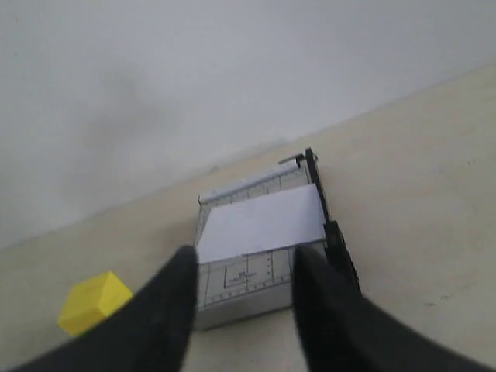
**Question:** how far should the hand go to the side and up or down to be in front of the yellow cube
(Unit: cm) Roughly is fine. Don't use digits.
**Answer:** nineteen centimetres left, twenty-five centimetres down

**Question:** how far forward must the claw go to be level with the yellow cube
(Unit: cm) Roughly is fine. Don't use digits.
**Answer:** twenty-nine centimetres

